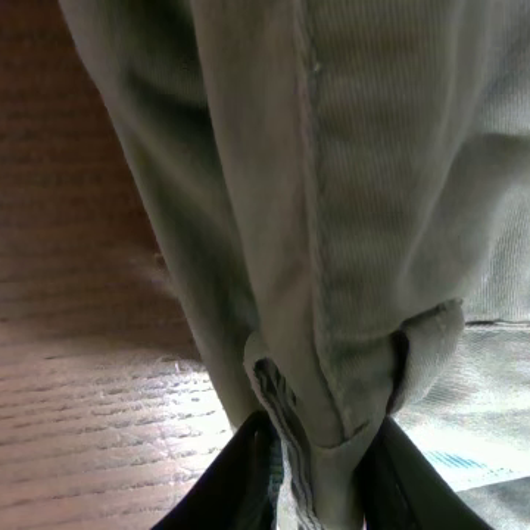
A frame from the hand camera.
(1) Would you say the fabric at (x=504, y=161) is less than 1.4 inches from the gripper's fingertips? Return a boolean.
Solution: false
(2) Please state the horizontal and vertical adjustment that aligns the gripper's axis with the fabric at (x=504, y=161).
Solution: right 1.4 inches; up 2.0 inches
